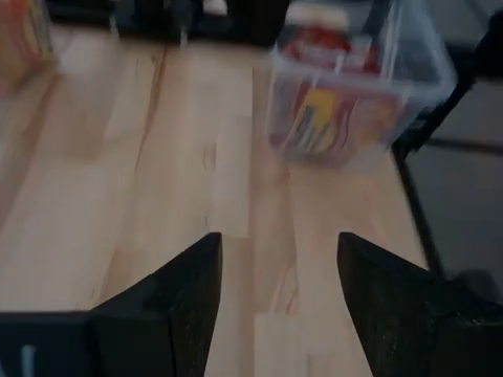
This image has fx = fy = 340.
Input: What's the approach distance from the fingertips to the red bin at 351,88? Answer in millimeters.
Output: 244 millimeters
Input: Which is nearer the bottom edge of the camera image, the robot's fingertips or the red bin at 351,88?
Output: the robot's fingertips
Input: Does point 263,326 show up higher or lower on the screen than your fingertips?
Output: lower
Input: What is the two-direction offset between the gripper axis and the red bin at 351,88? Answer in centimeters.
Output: 8.3 centimeters right, 3.8 centimeters up
